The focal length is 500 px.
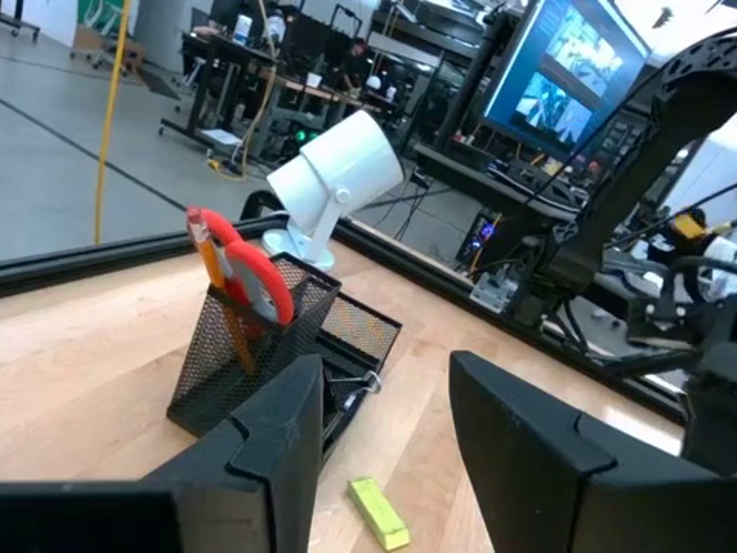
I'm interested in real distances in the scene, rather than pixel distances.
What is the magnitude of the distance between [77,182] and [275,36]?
1.836m

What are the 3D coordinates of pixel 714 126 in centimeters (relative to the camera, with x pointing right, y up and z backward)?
(37.0, 16.1, -55.5)

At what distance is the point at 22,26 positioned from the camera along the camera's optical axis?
4.807m

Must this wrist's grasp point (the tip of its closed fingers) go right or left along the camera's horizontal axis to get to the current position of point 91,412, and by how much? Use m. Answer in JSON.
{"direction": "left", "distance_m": 0.168}

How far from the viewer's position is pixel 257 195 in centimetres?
73.7

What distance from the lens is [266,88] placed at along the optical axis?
142.33 inches

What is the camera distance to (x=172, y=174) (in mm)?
3159

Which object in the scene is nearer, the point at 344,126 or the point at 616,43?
the point at 344,126

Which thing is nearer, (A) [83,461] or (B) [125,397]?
(A) [83,461]

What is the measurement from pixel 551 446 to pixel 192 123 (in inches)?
157.82

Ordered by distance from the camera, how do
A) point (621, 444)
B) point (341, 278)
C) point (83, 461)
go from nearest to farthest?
point (621, 444) < point (83, 461) < point (341, 278)

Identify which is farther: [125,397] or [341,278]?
[341,278]

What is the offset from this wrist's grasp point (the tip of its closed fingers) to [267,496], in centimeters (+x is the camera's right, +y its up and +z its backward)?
(-1.5, -0.6, 5.2)

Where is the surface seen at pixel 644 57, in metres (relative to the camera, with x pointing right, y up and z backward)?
(0.858, 0.684, -1.604)

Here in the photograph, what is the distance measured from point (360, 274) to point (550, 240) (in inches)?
10.53

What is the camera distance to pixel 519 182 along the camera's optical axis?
130.9 centimetres

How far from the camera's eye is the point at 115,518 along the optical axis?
0.034 meters

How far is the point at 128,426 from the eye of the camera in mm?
285

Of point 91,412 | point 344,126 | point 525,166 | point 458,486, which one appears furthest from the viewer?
point 525,166

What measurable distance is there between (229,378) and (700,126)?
0.563m

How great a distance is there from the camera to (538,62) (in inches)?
50.18

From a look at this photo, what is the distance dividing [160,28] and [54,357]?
524.1cm

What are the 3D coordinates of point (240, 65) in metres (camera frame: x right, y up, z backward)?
(-0.919, 1.509, -3.496)

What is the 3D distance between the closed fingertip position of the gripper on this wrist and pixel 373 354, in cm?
34.0

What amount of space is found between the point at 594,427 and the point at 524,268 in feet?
2.309

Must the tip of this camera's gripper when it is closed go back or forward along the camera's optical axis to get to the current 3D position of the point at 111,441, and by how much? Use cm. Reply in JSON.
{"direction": "forward", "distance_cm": 16.0}

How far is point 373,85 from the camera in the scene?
163.74 inches
